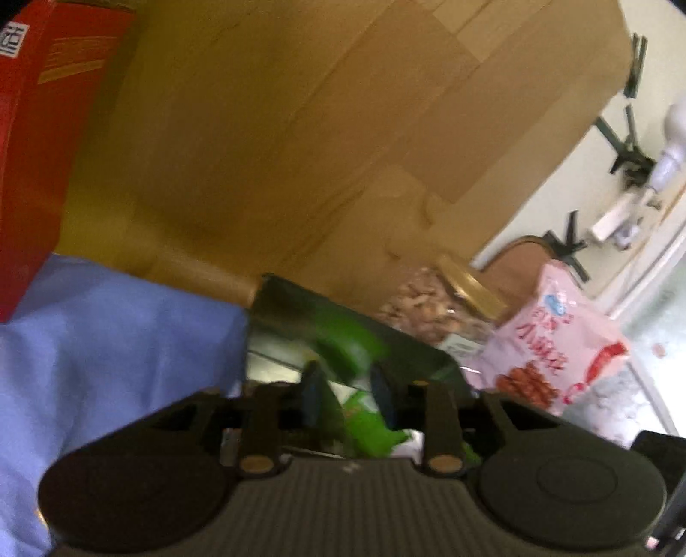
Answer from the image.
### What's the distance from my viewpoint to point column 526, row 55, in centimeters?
It's about 19.0 cm away.

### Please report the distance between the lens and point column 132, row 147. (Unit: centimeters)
Close to 18.6 cm.

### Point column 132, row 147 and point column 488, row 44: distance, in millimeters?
My estimate is 296 mm.

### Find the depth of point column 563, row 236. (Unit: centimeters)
Approximately 37.8 cm.

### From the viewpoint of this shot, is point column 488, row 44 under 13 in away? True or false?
True.

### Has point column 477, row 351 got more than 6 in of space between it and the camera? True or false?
True.

